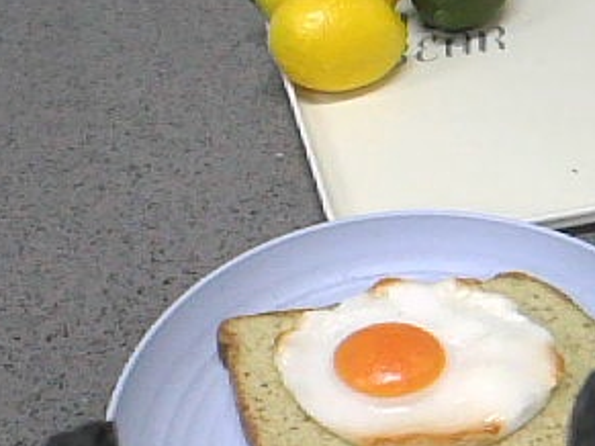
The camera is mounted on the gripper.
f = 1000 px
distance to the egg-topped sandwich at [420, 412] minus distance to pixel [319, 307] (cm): -7.9
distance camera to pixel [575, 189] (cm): 48.5
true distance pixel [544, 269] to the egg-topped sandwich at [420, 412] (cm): 10.5
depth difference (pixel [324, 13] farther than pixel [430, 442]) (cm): 21.0
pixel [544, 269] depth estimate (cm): 41.2
